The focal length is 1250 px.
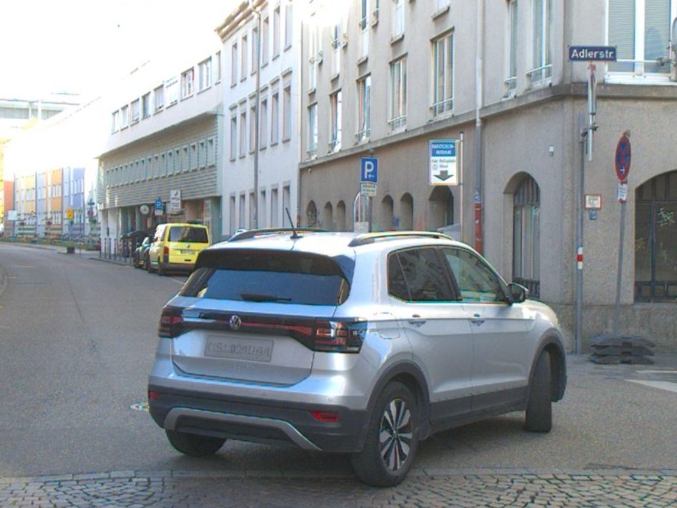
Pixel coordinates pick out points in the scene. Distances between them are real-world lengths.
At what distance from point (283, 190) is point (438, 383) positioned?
33785 mm

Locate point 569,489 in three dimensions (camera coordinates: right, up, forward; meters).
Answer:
(1.51, -1.46, 8.23)

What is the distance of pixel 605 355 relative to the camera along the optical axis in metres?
17.0

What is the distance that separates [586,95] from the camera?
1795 centimetres

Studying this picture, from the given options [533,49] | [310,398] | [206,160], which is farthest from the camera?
[206,160]

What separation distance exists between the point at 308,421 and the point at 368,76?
77.6 ft

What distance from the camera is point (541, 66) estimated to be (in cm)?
1956

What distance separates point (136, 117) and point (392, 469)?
7020 cm

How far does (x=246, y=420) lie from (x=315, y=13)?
100 feet

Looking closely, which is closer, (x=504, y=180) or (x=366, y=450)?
(x=366, y=450)

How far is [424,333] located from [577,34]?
10.8 m

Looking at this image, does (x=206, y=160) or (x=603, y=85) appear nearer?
(x=603, y=85)

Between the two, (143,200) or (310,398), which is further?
(143,200)

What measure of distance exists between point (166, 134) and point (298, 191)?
2651cm

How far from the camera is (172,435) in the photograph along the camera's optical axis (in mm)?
8589

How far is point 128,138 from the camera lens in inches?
3071

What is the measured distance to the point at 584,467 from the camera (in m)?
8.79

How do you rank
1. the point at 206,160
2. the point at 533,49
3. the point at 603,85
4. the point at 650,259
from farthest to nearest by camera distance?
the point at 206,160 → the point at 650,259 → the point at 533,49 → the point at 603,85

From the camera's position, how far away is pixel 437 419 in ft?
28.1

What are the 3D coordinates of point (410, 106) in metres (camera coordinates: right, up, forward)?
(1.51, 2.96, 26.62)

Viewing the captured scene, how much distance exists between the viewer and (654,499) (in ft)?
26.6

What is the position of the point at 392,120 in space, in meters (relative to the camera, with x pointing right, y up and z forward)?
(1.23, 2.86, 28.28)

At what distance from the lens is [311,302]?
7.90 m
